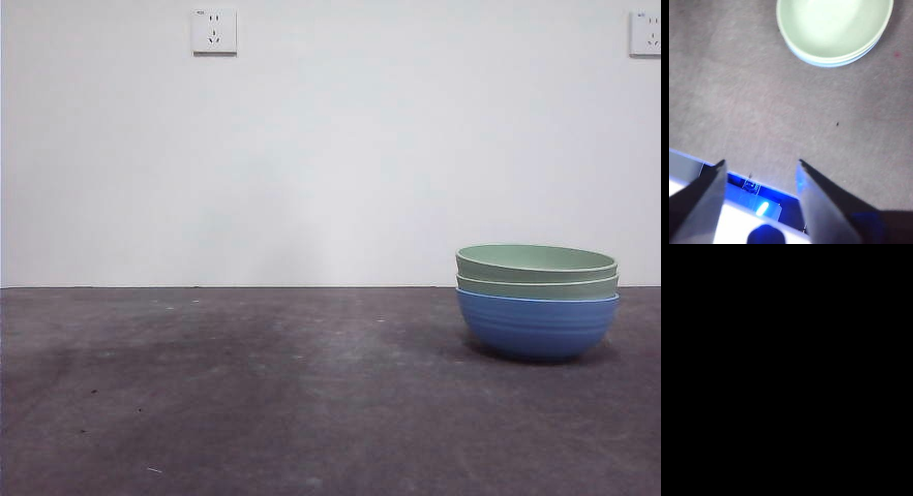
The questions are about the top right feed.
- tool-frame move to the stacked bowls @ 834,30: 11 centimeters to the right, then 7 centimeters up, then 27 centimeters forward
